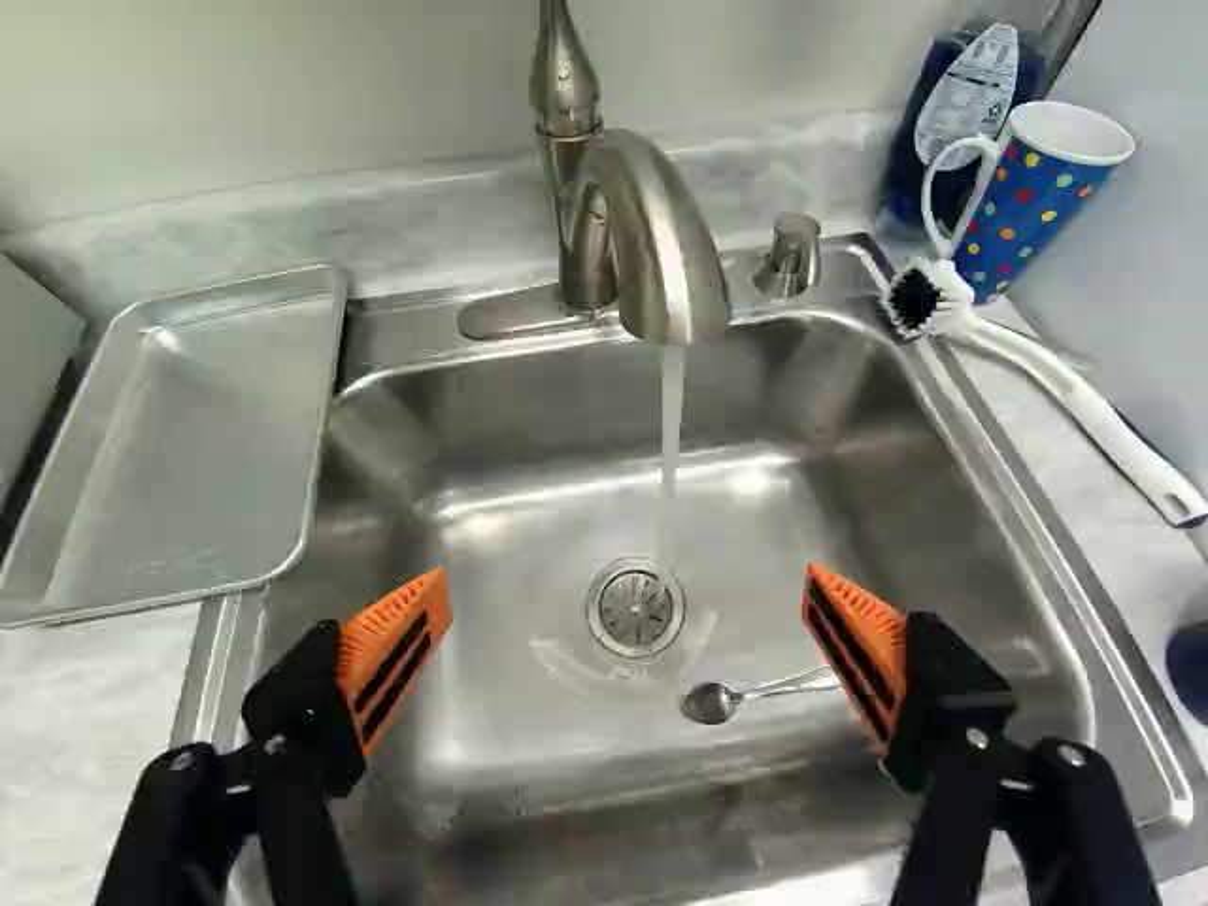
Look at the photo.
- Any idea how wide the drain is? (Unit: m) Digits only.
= 0.111
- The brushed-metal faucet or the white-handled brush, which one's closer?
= brushed-metal faucet
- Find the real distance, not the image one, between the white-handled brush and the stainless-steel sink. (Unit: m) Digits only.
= 0.557
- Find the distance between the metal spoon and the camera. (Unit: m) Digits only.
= 0.467
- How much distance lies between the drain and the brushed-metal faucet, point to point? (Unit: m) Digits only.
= 0.420
